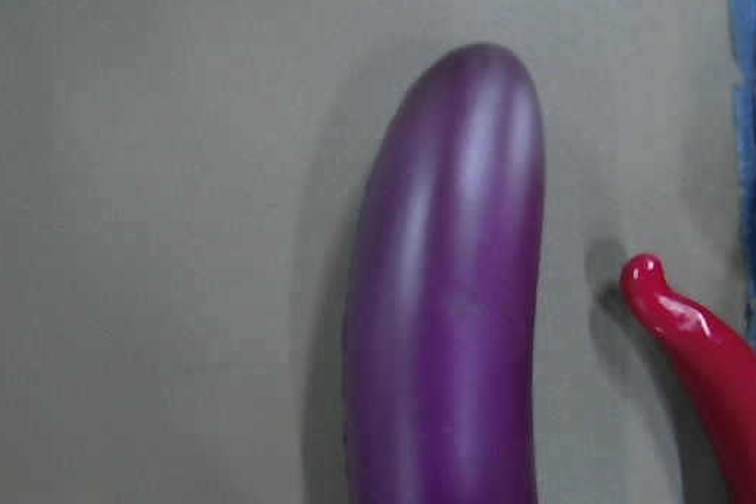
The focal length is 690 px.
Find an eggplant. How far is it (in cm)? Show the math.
Pixel: (445, 252)
Endpoints: (343, 365), (530, 362)
Apparent size = √((530 - 343)² + (365 - 362)²) = 187 px
Real size ≈ 4.1 cm
Distance = focal length × real size / apparent size = 690 × 4.1 / 187 = 15.1 cm
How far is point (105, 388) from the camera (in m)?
0.165
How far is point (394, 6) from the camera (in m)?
0.173
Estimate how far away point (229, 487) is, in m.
0.169
